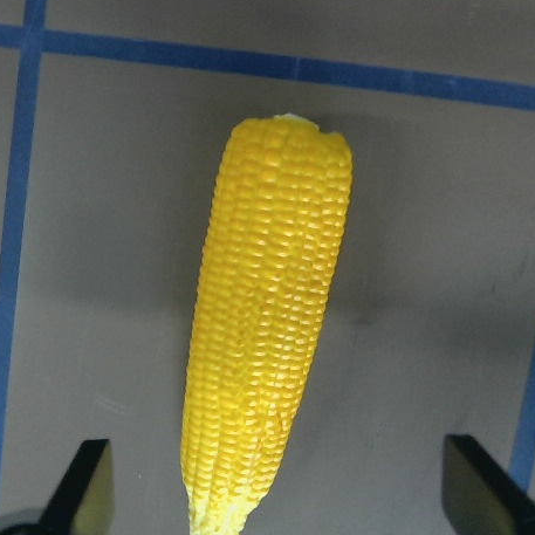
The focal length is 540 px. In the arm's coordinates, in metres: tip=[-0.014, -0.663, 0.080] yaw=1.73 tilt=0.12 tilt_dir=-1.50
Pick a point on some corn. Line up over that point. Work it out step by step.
Corn: pixel (268, 349)
Where the gripper would land: (277, 401)
Offset right in the picture ≈ -0.003 m
Offset up in the picture ≈ 0.021 m
Picture right, in the arm's axes = (cos(yaw), sin(yaw)) = (cos(1.73), sin(1.73)) = (-0.159, 0.987)
Picture up, in the arm's axes = (-sin(yaw), cos(yaw)) = (-0.987, -0.159)
Move = offset right × picture right + offset up × picture up = -0.003 × (-0.159, 0.987) + 0.021 × (-0.987, -0.159) = (-0.020, -0.006) m
Goal = tip + move = (-0.014, -0.663) + (-0.020, -0.006) = (-0.034, -0.669) m
Distance to move = √((-0.020)² + (-0.006)²) = 0.021 m
Lined up before moving (within 0.02 m)? 0.021 ≥ 0.02, so no
